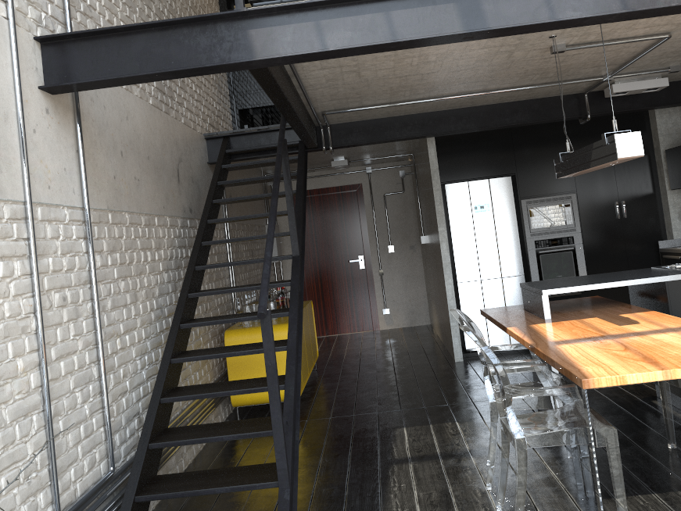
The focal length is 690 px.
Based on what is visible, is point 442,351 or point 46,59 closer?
point 46,59

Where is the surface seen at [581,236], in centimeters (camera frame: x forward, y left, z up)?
(736, -256, 21)

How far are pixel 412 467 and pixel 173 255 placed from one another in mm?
2178

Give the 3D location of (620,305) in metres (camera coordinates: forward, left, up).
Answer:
(4.77, -1.91, -0.34)

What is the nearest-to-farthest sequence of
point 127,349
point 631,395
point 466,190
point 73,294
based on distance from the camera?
1. point 73,294
2. point 127,349
3. point 631,395
4. point 466,190

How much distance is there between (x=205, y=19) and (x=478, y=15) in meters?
1.25

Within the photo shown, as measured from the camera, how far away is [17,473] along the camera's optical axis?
8.80 ft

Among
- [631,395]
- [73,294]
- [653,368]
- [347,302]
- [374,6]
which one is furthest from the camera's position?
[347,302]

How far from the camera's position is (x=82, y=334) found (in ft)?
11.0

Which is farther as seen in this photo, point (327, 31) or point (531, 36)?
point (531, 36)

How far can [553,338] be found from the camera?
12.6 ft

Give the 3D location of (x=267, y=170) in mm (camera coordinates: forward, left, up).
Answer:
(9515, 1017, 1175)

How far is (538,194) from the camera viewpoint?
7381mm

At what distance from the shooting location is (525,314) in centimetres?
491

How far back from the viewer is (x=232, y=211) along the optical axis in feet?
23.8

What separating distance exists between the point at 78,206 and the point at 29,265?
23.5 inches

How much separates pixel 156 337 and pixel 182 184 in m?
1.44

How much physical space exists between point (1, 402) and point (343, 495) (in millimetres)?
2009

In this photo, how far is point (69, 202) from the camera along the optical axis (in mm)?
3333

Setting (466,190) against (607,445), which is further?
(466,190)

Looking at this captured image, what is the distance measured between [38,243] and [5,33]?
0.90 meters

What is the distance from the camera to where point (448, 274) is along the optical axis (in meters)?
7.30

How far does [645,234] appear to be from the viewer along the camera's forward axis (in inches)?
289
